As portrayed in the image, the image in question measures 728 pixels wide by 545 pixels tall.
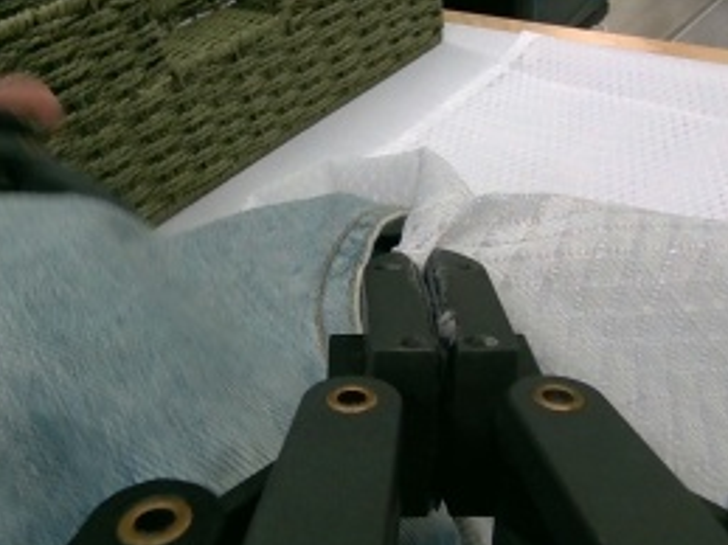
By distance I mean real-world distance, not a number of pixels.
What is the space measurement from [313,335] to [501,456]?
83 millimetres

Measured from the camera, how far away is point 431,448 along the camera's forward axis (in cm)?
7.9

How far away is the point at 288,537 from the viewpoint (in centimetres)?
5.2

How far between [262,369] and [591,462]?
99mm

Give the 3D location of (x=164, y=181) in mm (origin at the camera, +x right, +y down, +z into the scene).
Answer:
(-109, -50, 339)

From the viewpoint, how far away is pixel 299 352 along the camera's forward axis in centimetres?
14.9

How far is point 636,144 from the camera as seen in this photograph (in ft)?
1.074

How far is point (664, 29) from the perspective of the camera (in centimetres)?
184.6

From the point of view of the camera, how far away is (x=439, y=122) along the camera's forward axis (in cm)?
38.3

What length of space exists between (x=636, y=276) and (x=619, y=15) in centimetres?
208.2

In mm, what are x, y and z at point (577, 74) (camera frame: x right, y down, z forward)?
(141, -131, 400)

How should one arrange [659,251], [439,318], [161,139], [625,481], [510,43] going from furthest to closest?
[510,43]
[161,139]
[659,251]
[439,318]
[625,481]

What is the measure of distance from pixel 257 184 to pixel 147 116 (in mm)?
72

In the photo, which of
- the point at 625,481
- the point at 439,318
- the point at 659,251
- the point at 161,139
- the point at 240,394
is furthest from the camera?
the point at 161,139

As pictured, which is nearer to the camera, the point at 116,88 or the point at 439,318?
the point at 439,318

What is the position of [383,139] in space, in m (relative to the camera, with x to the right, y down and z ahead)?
(0.013, -0.082, 0.378)

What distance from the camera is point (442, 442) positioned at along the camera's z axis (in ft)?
0.265

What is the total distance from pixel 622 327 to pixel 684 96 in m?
0.218

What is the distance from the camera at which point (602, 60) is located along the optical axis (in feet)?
1.343

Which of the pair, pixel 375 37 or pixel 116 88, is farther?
pixel 375 37

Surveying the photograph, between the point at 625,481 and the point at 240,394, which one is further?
the point at 240,394

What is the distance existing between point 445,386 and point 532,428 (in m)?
0.019

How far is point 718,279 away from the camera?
215mm
